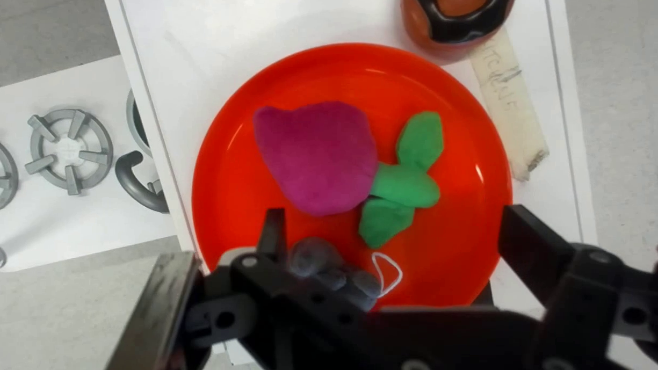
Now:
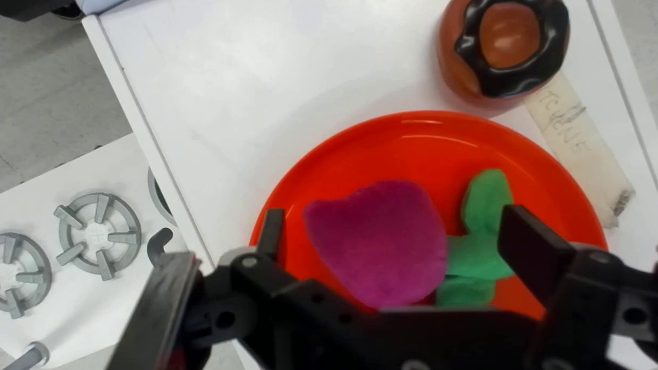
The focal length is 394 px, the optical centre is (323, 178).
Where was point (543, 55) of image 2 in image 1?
[488, 10]
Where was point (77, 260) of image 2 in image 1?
[45, 172]
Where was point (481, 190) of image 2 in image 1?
[417, 128]
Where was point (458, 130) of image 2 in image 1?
[407, 70]
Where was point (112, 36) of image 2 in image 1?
out of view
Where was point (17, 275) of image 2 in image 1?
out of view
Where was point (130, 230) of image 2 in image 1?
[102, 151]
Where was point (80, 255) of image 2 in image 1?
[49, 167]
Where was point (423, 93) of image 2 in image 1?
[382, 33]
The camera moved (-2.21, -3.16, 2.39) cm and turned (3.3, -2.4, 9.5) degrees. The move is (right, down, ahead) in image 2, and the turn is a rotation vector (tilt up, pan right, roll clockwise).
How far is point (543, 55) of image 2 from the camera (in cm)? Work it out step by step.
Same point in image 1: (488, 10)
Lens distortion: small
Corrected for the turn = (488, 10) rotated by (-3.3, 2.4, -9.5) degrees = (475, 8)
Disparity in x = 475 - 543 = -68 px
Pixels from centre = 475 - 323 = 152 px
Depth = (focal length · move right - pixels from centre · move ahead) / disparity = (394 · (-2.21) - 152 · 2.39) / (-68) = (-870.74 - 363.28) / (-68) = -1234.02 / (-68) = 18.1 cm
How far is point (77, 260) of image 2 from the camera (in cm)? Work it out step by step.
Same point in image 1: (45, 172)
Lens distortion: small
Corrected for the turn = (45, 172) rotated by (-3.3, 2.4, -9.5) degrees = (72, 238)
Disparity in y = 238 - 260 = -22 px
Pixels from centre = 238 - 178 = 60 px
Depth = (focal length · move down - pixels from centre · move ahead) / disparity = (394 · (-3.16) - 60 · 2.39) / (-22) = (-1245.04 - 143.4) / (-22) = -1388.44 / (-22) = 63.1 cm
